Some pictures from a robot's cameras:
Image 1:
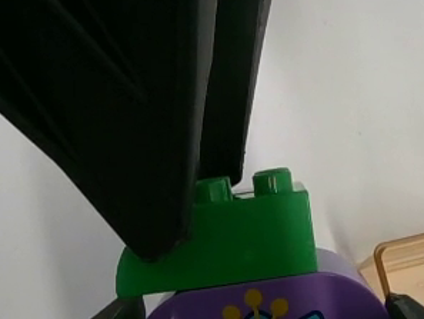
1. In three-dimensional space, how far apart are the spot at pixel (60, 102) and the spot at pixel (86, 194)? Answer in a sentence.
Measured point to point, the spot at pixel (60, 102) and the spot at pixel (86, 194) are 0.020 meters apart.
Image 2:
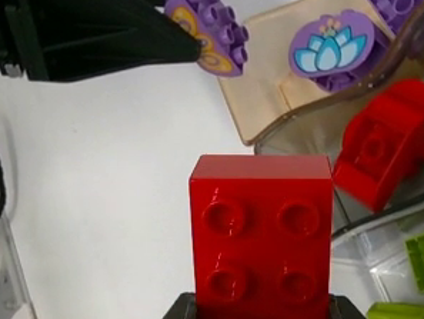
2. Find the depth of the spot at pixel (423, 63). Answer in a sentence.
Looking through the camera, the spot at pixel (423, 63) is about 0.323 meters away.
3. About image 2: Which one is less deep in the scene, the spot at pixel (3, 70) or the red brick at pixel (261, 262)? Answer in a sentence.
The nearer to the camera, of the spot at pixel (3, 70) and the red brick at pixel (261, 262), is the red brick at pixel (261, 262).
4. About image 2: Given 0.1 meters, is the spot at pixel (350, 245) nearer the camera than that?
No.
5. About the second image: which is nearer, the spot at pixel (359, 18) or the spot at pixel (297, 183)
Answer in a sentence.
Of the spot at pixel (359, 18) and the spot at pixel (297, 183), the lower depth value goes to the spot at pixel (297, 183).
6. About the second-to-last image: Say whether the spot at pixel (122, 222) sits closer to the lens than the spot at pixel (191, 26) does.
No.
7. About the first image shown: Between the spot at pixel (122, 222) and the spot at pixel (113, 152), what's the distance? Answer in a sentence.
The estimated distance from the spot at pixel (113, 152) to the spot at pixel (122, 222) is 0.016 meters.
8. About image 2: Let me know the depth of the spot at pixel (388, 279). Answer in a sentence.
Looking through the camera, the spot at pixel (388, 279) is about 0.331 meters away.
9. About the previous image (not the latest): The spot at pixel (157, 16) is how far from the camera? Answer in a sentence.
The spot at pixel (157, 16) is at a depth of 0.098 meters.
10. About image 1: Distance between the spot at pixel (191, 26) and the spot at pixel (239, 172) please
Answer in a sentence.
The spot at pixel (191, 26) and the spot at pixel (239, 172) are 0.059 meters apart.
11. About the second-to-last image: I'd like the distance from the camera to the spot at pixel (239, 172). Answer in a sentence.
As far as I can tell, the spot at pixel (239, 172) is 0.151 meters from the camera.
